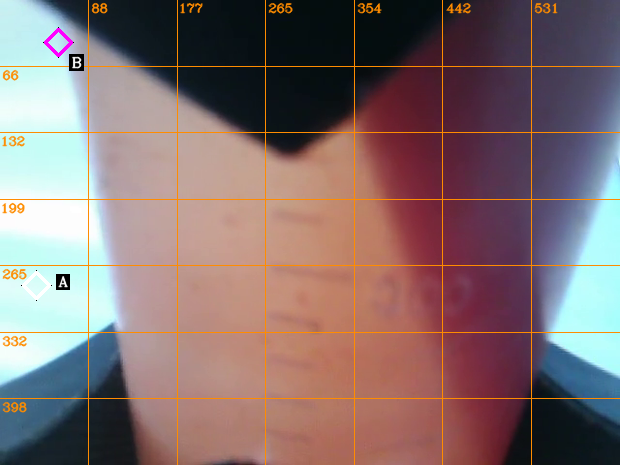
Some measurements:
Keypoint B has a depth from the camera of 41.9 centimetres.
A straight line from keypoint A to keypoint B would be 23.6 centimetres long.
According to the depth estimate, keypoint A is 48.0 centimetres from the camera.
